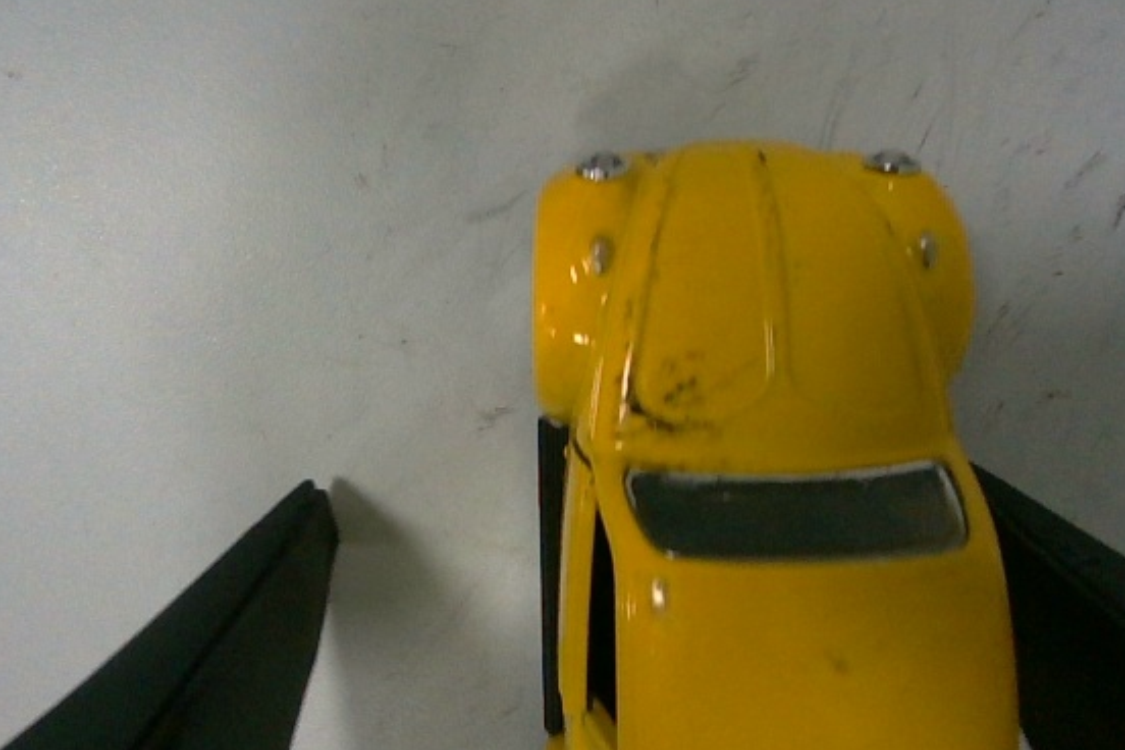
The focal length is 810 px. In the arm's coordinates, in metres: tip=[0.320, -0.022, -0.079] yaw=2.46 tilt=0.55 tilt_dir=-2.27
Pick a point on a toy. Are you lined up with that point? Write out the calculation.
Toy: pixel (753, 424)
Where the gripper would land: (594, 493)
Gap right in the image ≈ 0.011 m
Gap up in the image ≈ 0.012 m
Image right, in the arm's axes = (cos(yaw), sin(yaw)) = (cos(2.46), sin(2.46)) = (-0.777, 0.630)
Image up, in the arm's axes = (-sin(yaw), cos(yaw)) = (-0.630, -0.777)
Move = gap right × image right + gap up × image up = 0.011 × (-0.777, 0.630) + 0.012 × (-0.630, -0.777) = (-0.016, -0.002) m
New position = tip + move = (0.320, -0.022) + (-0.016, -0.002) = (0.304, -0.024) m
Distance to move = √((-0.016)² + (-0.002)²) = 0.016 m
Lined up (within 0.02 m)? 0.016 < 0.02, so yes
